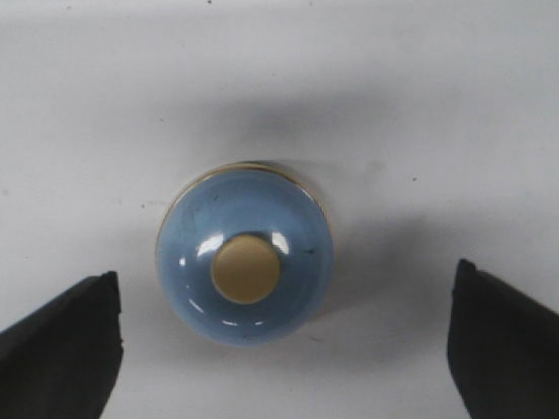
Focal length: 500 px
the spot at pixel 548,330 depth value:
7.9 centimeters
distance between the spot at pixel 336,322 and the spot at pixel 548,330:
12.1 centimeters
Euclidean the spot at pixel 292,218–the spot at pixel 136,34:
9.4 centimeters
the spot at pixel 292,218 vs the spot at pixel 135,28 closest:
The spot at pixel 292,218
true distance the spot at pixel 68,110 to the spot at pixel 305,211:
9.8 centimeters
